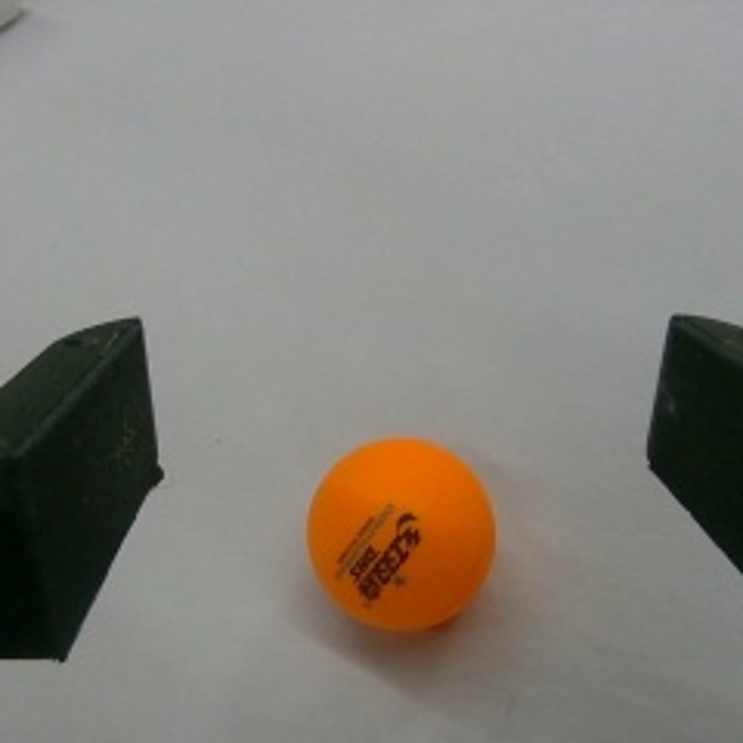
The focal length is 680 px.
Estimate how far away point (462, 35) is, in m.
0.309
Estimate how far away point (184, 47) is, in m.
0.355
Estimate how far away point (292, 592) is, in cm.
15.9
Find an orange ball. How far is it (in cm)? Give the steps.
Location: (397, 524)
Endpoints: (400, 441), (400, 630)
Size in pixels = 630 - 441 = 189 px
True size ≈ 3.8 cm
Distance from the camera = focal length * true size / size in pixels = 680 * 3.8 / 189 = 13.7 cm
